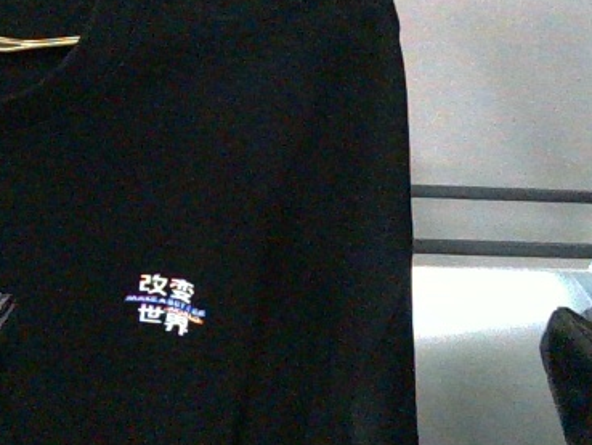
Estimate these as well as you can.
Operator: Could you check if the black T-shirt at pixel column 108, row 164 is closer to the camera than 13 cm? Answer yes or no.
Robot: no
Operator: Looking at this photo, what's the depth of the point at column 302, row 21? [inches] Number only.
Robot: 10.8
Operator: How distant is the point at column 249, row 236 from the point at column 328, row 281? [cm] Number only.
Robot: 5.1
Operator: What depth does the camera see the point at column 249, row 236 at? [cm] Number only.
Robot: 35.2
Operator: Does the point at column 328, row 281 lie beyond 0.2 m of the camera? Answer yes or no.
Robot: yes
